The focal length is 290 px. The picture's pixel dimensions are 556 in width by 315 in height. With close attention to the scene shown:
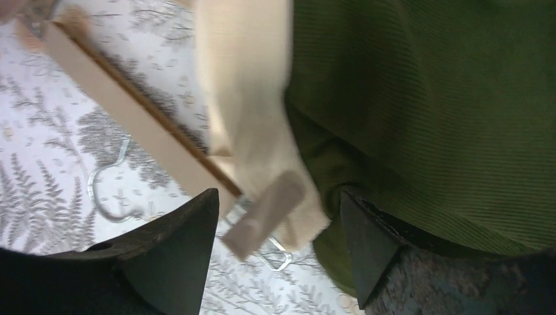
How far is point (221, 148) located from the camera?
18.5 cm

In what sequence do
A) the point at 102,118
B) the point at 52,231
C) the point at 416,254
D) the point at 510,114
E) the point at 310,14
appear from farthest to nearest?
the point at 52,231
the point at 102,118
the point at 510,114
the point at 310,14
the point at 416,254

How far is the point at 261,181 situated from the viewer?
0.569 ft

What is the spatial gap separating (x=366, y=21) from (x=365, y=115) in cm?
4.1

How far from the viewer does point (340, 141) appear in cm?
15.9

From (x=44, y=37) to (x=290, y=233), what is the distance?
24.1cm

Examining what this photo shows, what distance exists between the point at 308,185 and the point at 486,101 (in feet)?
0.332

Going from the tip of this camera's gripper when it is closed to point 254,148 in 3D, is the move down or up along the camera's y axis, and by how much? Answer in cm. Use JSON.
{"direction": "up", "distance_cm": 2.4}

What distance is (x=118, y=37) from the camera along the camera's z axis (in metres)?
0.209

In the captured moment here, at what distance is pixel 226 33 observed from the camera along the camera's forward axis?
12.5 centimetres

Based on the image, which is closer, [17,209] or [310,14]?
[310,14]

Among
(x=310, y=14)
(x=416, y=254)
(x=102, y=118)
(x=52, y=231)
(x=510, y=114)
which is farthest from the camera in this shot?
(x=52, y=231)

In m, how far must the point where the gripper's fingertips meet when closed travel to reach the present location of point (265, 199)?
0.025

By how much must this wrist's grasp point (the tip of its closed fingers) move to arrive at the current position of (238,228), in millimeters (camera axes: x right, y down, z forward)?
(-25, 24, 23)

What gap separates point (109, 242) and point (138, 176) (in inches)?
6.04

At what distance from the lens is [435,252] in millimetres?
67

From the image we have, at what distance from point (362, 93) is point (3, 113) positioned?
304 mm

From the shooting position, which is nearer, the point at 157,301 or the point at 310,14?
the point at 157,301

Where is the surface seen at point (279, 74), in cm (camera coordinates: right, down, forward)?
(0.0, -4.0, 13.2)

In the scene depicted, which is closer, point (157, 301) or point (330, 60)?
point (157, 301)

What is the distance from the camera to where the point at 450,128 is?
0.135 metres

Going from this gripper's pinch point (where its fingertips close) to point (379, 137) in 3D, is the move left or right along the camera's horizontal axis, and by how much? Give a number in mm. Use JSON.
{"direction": "right", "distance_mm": 49}

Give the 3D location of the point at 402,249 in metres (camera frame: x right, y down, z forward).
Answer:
(0.032, 0.023, 0.073)

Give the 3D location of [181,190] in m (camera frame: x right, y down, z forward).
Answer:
(-0.073, 0.022, 0.210)

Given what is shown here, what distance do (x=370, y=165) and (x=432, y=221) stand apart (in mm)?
42

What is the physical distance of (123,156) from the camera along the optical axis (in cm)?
22.0

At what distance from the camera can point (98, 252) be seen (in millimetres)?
66
